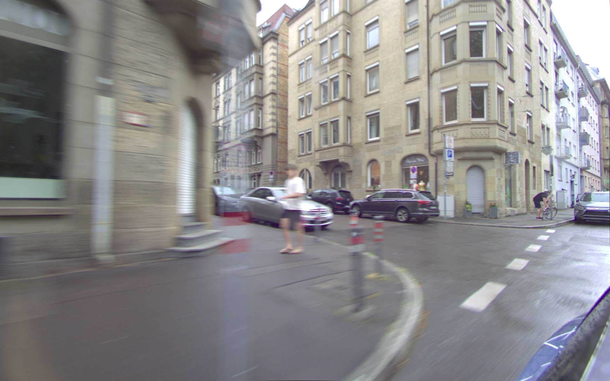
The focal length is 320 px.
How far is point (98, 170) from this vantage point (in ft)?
16.3

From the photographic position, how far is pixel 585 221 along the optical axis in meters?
16.2

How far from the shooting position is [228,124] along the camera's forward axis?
136 ft

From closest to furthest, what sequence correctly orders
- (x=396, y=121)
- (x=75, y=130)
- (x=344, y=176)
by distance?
(x=75, y=130)
(x=396, y=121)
(x=344, y=176)

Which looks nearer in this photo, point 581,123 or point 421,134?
point 421,134

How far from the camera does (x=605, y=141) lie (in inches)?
1946

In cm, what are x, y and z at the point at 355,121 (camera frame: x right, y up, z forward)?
(402, 462, 2322)

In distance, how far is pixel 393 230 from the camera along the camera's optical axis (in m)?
10.4

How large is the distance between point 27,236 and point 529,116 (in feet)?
89.8

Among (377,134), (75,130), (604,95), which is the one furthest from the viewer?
(604,95)

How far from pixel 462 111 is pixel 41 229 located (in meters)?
17.9

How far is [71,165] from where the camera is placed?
4799mm

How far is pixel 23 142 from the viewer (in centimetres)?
860

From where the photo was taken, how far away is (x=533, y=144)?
70.5 ft

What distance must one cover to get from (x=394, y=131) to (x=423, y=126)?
208 cm

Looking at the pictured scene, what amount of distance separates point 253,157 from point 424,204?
25.2m

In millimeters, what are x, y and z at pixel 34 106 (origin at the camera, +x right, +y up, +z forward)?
(-4034, 1165, 4775)

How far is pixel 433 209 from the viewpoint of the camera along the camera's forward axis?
13.9 meters

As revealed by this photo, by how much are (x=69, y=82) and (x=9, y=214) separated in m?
2.06

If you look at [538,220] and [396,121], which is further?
[396,121]

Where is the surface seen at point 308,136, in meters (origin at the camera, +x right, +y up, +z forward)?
(0.78, 4.82, 31.02)

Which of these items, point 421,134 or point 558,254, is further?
point 421,134

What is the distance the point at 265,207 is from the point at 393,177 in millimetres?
11564
